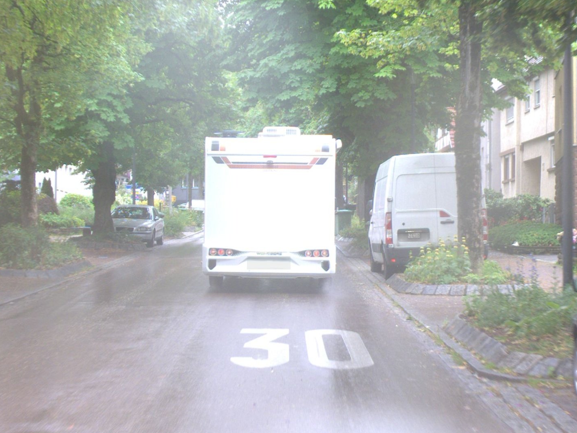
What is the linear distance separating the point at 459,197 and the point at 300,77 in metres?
10.0

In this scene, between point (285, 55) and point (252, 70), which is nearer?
point (285, 55)

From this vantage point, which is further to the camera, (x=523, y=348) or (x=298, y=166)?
(x=298, y=166)

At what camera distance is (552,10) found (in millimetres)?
10676

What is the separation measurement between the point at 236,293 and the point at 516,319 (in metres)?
8.67

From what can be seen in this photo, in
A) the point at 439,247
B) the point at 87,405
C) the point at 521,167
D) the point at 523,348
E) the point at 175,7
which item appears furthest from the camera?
the point at 521,167

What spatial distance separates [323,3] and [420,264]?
17.2 metres

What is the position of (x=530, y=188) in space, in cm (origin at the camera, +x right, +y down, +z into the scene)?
(1020, -116, 5873)

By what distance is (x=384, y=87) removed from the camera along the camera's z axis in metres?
35.7

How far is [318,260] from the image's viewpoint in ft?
75.2

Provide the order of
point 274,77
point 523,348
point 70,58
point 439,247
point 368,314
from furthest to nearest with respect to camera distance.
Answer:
1. point 274,77
2. point 70,58
3. point 439,247
4. point 368,314
5. point 523,348

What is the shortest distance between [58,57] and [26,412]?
66.7 feet

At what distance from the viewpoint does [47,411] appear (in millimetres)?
10145

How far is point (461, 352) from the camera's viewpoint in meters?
14.3

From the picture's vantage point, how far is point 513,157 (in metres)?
63.0

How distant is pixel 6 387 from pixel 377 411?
10.4 ft

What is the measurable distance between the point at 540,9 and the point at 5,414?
5.05 metres

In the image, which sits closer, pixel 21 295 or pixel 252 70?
pixel 21 295

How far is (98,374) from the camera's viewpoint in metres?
12.3

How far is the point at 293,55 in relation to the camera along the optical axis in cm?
3621

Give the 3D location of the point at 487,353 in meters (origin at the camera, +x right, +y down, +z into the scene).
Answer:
(1.96, 1.34, 13.74)

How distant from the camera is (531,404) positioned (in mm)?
10836

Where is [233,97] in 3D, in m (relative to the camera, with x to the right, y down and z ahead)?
(-1.77, -3.82, 45.03)
